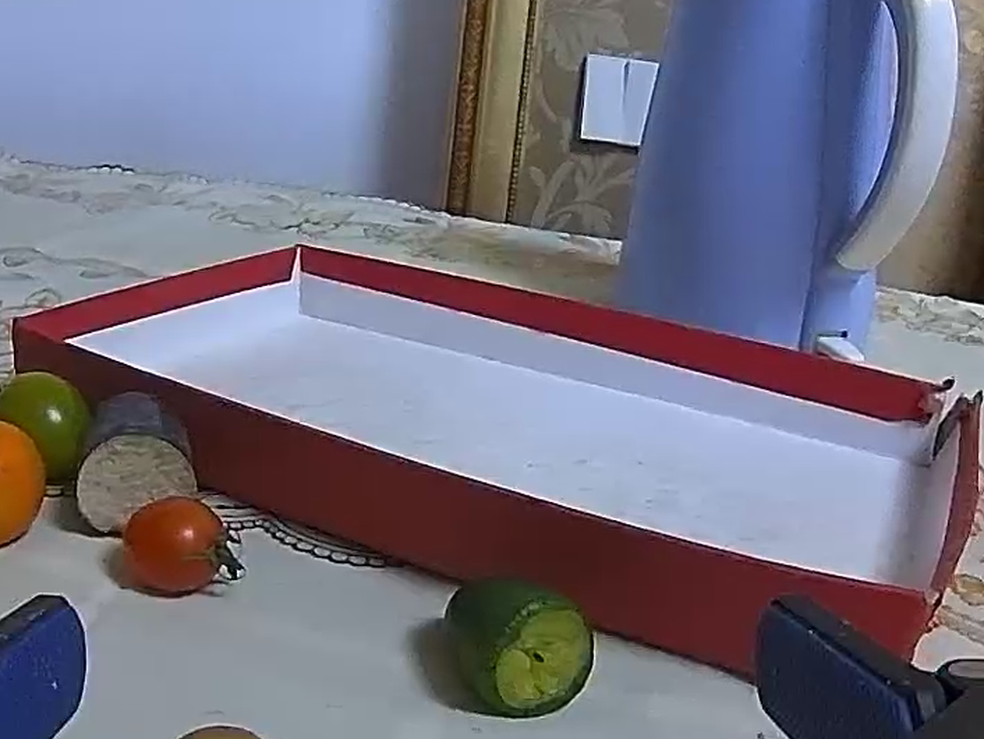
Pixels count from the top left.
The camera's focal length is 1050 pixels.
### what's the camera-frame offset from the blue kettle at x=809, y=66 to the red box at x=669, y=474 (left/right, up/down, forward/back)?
left 10.5 cm, down 19.0 cm, back 11.4 cm

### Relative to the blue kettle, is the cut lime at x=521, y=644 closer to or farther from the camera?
closer

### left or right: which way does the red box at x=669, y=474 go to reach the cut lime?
left

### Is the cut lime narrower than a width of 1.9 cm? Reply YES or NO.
NO

